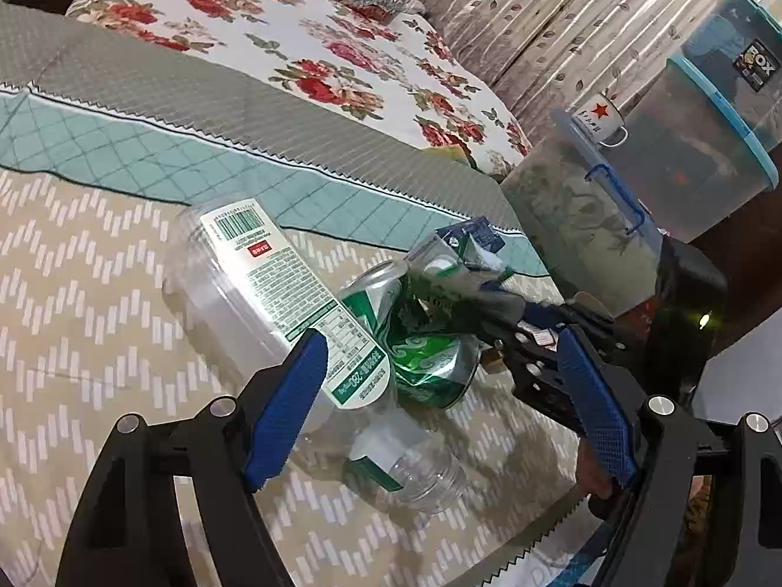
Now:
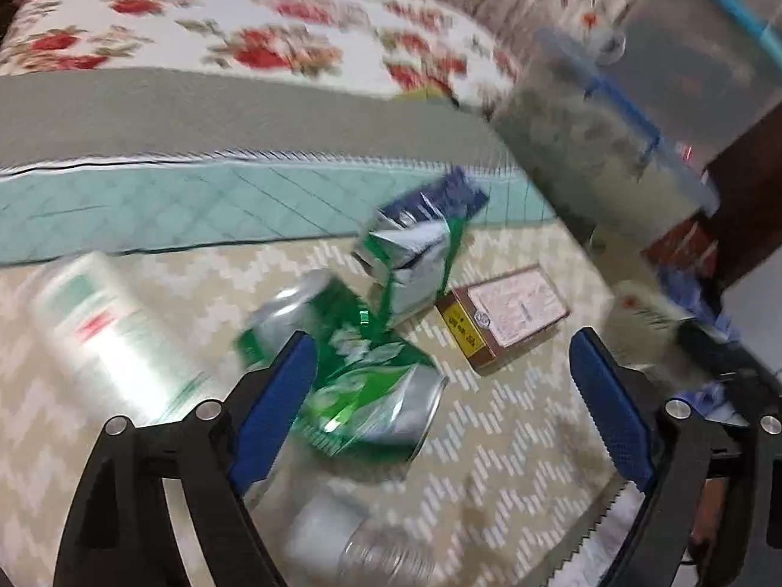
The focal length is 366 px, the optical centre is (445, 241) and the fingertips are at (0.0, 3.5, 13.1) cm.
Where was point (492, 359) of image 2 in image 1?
[499, 359]
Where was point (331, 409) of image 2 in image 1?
[402, 360]
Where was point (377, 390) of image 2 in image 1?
[436, 348]
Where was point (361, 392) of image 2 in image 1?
[424, 348]
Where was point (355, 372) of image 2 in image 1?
[416, 336]
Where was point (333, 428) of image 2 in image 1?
[408, 370]
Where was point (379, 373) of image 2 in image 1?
[436, 337]
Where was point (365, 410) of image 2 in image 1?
[428, 360]
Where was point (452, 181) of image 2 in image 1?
[481, 224]
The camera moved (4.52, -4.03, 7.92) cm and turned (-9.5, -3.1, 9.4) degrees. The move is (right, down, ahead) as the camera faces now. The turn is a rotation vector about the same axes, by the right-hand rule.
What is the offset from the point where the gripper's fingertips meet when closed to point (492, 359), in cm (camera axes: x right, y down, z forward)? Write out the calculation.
In image 1: (499, 359)
Lens distortion: small
With the camera's turn undone = (499, 359) rotated by (9.5, 3.1, -9.4) degrees = (530, 284)
Parallax in y = 284 - 359 = -75 px
Pixels from centre = 284 - 241 = 43 px
Depth = (focal length * move down - pixels from centre * move ahead) / parallax = (366 * (-4.03) - 43 * 7.92) / (-75) = (-1474.98 - 340.56) / (-75) = -1815.54 / (-75) = 24.2 cm
Right of the camera: about 3.2 cm
Down from the camera: about 8.1 cm
Offset = (right, down, depth) - fingertips = (3.2, 8.1, 24.2) - (0.0, 3.5, 13.1) = (3.2, 4.6, 11.1) cm
Between the fingers? no
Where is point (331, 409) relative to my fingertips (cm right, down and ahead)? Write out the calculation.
In image 1: (402, 360)
Lens distortion: too large to triangulate
Depth by eye: about 14.0 cm
Right of the camera: about -4.9 cm
Down from the camera: about 7.3 cm
Offset = (right, down, depth) - fingertips = (-4.9, 7.3, 14.0) - (0.0, 3.5, 13.1) = (-4.9, 3.8, 0.9) cm
Between the fingers? no
